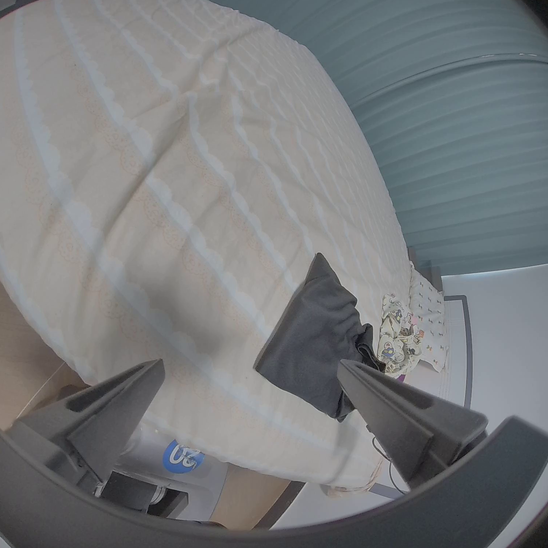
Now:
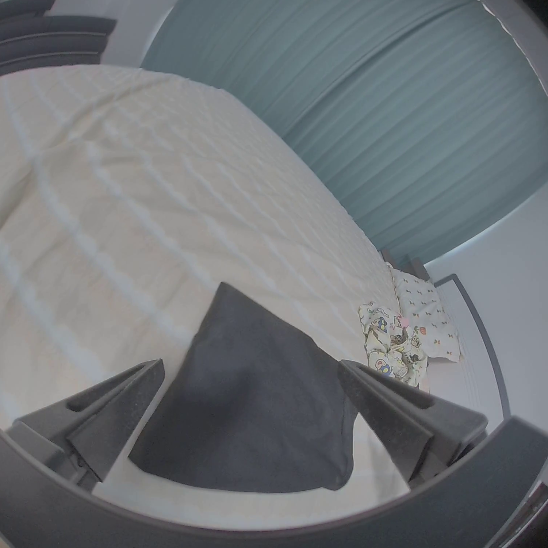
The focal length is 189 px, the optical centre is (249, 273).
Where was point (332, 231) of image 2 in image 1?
[380, 222]
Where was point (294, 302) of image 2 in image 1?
[351, 280]
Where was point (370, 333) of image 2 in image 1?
[386, 319]
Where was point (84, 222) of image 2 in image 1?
[236, 181]
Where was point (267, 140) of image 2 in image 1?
[343, 115]
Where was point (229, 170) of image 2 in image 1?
[322, 149]
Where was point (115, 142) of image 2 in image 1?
[244, 98]
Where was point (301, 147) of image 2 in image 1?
[366, 125]
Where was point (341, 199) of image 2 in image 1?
[388, 188]
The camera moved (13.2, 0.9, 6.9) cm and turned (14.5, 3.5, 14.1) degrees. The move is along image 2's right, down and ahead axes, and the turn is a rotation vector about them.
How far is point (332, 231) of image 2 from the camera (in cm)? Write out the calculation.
Match in image 1: (380, 222)
Lens distortion: too large to triangulate
Depth ≈ 66.4 cm
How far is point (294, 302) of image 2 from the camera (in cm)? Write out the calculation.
Match in image 1: (351, 280)
Lens distortion: too large to triangulate
Depth ≈ 31.9 cm
